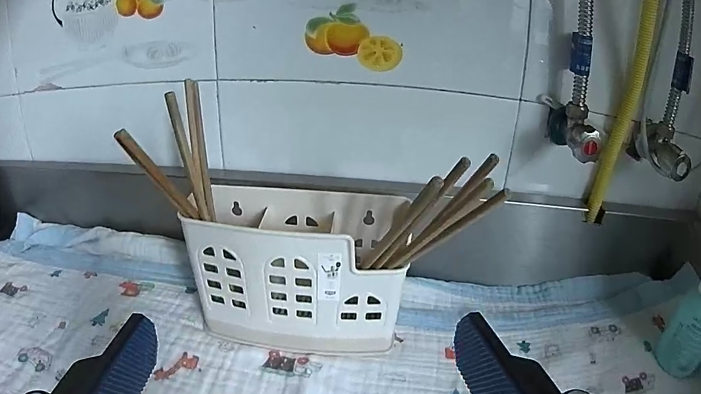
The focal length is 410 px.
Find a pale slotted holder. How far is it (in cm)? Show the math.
Pixel: (279, 278)
Endpoints: (192, 265), (404, 276)
Apparent size = √((404 - 192)² + (276 - 265)²) = 212 px
Real size ≈ 18.6 cm
Depth = focal length × real size / apparent size = 410 × 18.6 / 212 = 36.0 cm
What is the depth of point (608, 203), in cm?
40.4
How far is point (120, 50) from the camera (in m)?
0.43
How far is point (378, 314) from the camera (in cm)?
35.4
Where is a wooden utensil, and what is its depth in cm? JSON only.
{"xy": [123, 136], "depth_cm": 27.0}
